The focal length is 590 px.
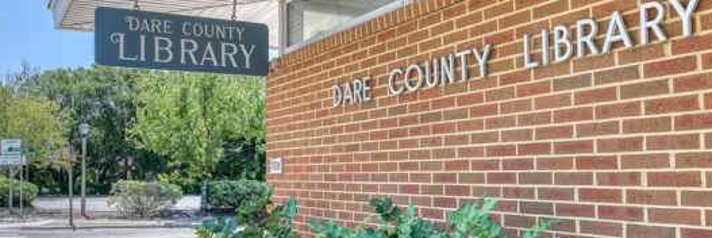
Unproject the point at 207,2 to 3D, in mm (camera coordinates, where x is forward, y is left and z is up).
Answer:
(5740, 1467, 1152)

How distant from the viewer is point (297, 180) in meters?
5.33

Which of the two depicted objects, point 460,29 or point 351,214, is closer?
point 460,29

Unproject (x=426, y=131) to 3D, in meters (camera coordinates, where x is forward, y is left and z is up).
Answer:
(3.85, -0.46, -0.08)

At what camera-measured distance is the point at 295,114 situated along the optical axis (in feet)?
17.8

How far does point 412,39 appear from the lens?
4.01m

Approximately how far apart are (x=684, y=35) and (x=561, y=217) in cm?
101

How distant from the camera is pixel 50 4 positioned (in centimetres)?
586

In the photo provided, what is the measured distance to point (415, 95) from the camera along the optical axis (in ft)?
13.0

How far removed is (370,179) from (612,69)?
6.81ft

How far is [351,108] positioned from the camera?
4.61 m

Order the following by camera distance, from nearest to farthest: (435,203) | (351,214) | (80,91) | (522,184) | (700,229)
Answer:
(700,229) → (522,184) → (435,203) → (351,214) → (80,91)

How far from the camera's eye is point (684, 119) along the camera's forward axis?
245 cm

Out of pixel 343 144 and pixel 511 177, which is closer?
pixel 511 177

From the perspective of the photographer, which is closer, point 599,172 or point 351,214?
point 599,172

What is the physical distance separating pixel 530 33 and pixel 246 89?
2237 centimetres

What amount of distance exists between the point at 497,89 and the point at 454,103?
0.36 metres

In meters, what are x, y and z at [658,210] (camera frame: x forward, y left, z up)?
(2.52, -1.27, -0.38)

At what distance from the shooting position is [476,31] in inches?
137

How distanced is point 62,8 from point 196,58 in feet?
5.36

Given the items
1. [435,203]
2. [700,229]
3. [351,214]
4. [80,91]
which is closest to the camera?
[700,229]

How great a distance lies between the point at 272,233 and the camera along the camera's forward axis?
3316mm

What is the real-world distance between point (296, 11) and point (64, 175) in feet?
148
